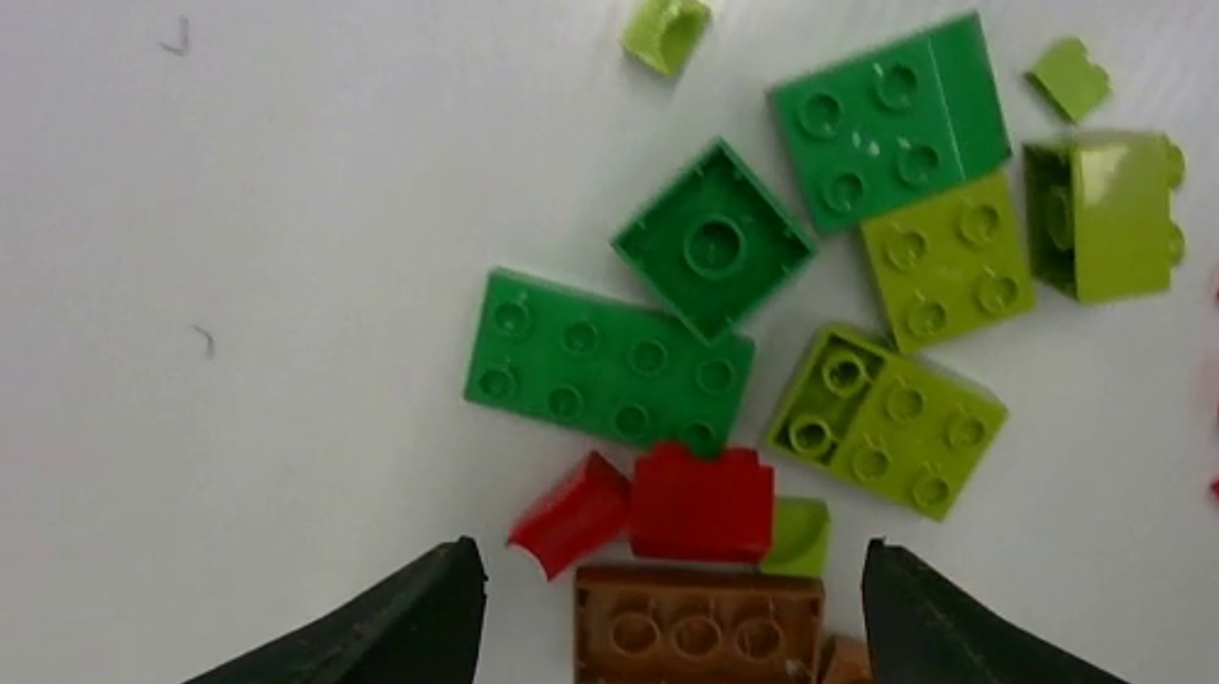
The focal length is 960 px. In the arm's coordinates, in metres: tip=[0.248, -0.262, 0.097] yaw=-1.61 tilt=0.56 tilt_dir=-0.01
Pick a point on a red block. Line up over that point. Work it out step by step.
Red block: at (699, 499)
Spot straight below the gripper: (689, 421)
Offset right in the picture ~ 0.003 m
Offset up in the picture ~ -0.013 m
Picture right, in the arm's axes = (cos(yaw), sin(yaw)) = (cos(-1.61), sin(-1.61)) = (-0.039, -0.999)
Picture up, in the arm's axes = (-sin(yaw), cos(yaw)) = (0.999, -0.039)
Move = offset right * picture right + offset up * picture up = 0.003 * (-0.039, -0.999) + (-0.013) * (0.999, -0.039) = (-0.013, -0.002) m
Target = tip + move = (0.248, -0.262) + (-0.013, -0.002) = (0.235, -0.264) m
Length of the move = sqrt((-0.013)**2 + (-0.002)**2) = 0.013 m
Lined up to begin with (within 0.02 m)? 0.013 < 0.02, so yes
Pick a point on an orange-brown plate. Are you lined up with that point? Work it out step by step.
Orange-brown plate: at (697, 629)
Spot straight below the gripper: (689, 421)
Offset right in the picture ~ 0.000 m
Offset up in the picture ~ -0.057 m
Picture right, in the arm's axes = (cos(yaw), sin(yaw)) = (cos(-1.61), sin(-1.61)) = (-0.039, -0.999)
Picture up, in the arm's axes = (-sin(yaw), cos(yaw)) = (0.999, -0.039)
Move = offset right * picture right + offset up * picture up = 0.000 * (-0.039, -0.999) + (-0.057) * (0.999, -0.039) = (-0.057, 0.002) m
Target = tip + move = (0.248, -0.262) + (-0.057, 0.002) = (0.191, -0.260) m
Length of the move = sqrt((-0.057)**2 + 0.002**2) = 0.057 m
Lined up (within 0.02 m)? 0.057 >= 0.02, so no
